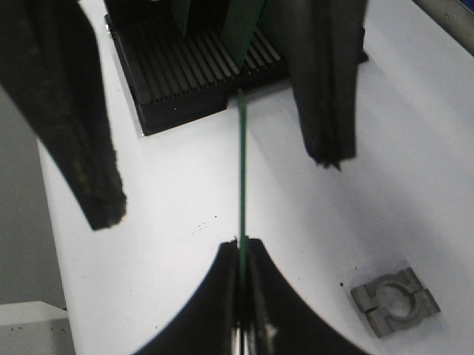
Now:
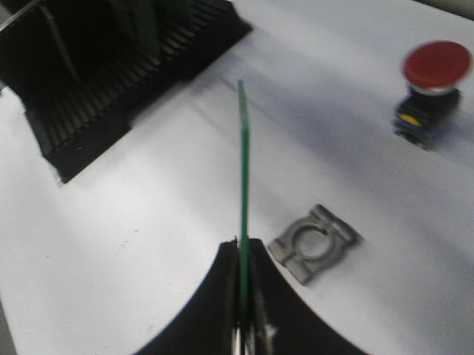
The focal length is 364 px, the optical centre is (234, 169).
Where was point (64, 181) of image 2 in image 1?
[145, 133]
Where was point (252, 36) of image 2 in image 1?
[366, 68]
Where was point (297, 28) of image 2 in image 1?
[415, 82]
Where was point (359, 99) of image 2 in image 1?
[462, 180]
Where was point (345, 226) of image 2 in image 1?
[432, 299]
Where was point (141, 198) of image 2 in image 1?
[226, 186]
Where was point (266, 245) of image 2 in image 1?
[348, 284]
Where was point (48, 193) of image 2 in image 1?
[123, 138]
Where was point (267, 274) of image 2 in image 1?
on the gripper
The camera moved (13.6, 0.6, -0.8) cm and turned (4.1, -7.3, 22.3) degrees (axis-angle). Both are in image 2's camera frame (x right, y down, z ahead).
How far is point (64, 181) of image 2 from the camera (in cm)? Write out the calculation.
Match in image 1: (145, 133)
Lens distortion: small
Without the rotation = (145, 133) rotated by (-4.1, 7.3, -22.3) degrees = (190, 186)
Shift in x = 190 - 64 = 126 px
Pixels from centre = 190 - 234 = -44 px
Depth = (focal length * move right - pixels from centre * move ahead) / shift = (364 * 13.6 - (-44) * (-0.8)) / 126 = (4950.4 - 35.2) / 126 = 4915.2 / 126 = 39.0 cm
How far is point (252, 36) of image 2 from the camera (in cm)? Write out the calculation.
Match in image 1: (366, 68)
Lens distortion: small
Without the rotation = (366, 68) rotated by (-4.1, 7.3, -22.3) degrees = (371, 39)
Shift in x = 371 - 252 = 119 px
Pixels from centre = 371 - 234 = 137 px
Depth = (focal length * move right - pixels from centre * move ahead) / shift = (364 * 13.6 - 137 * (-0.8)) / 119 = (4950.4 - (-109.6)) / 119 = 5060 / 119 = 42.5 cm
